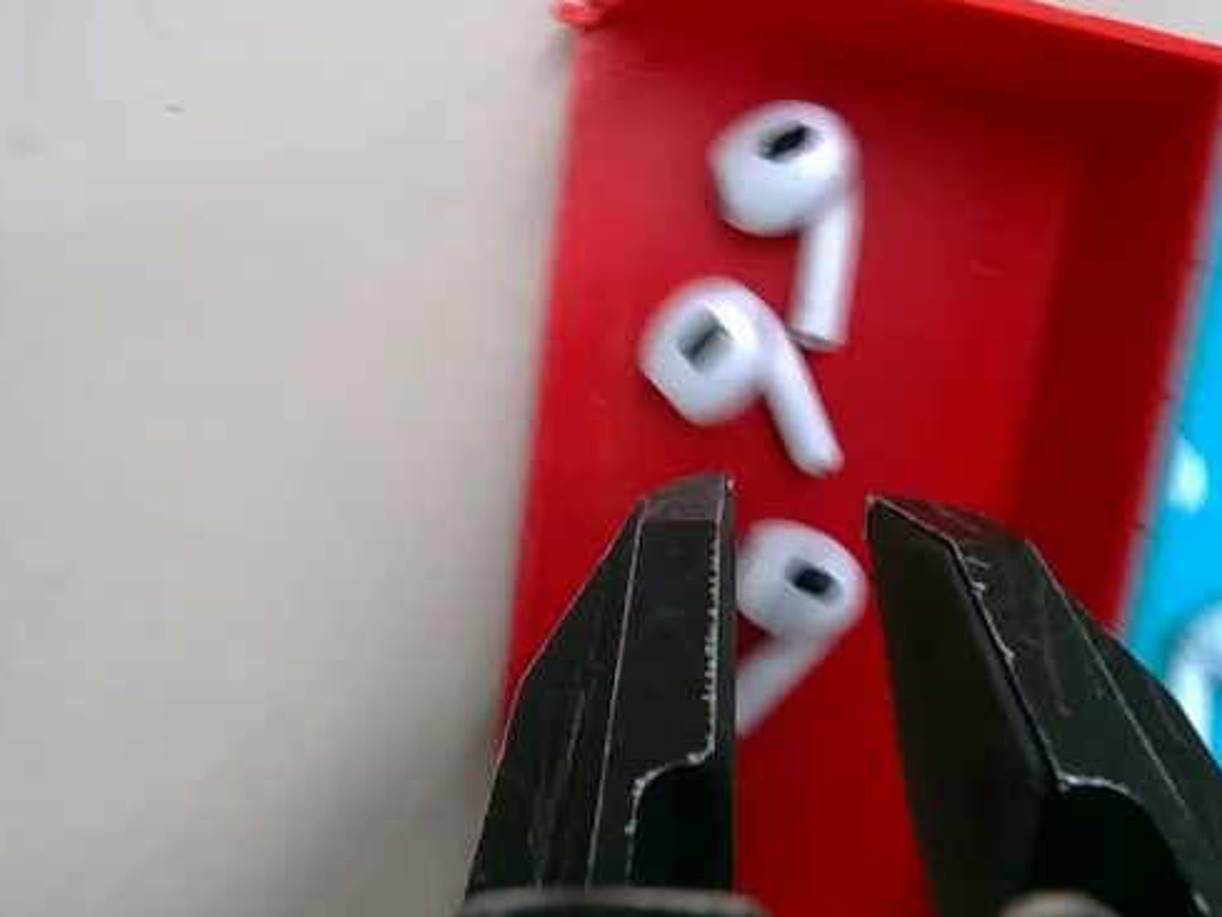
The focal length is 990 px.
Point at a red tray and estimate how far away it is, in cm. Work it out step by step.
Pixel: (1035, 141)
Opposite edges: (550, 295), (1163, 416)
Size in pixels = √((1163 − 550)² + (416 − 295)²) = 625 px
Real size ≈ 7.9 cm
Distance = focal length × real size ÷ size in pixels = 990 × 7.9 ÷ 625 = 12.5 cm
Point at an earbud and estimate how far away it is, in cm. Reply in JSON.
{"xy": [785, 166], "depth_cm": 12.0}
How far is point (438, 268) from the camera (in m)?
0.13
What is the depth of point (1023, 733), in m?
0.07
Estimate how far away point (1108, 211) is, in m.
0.13
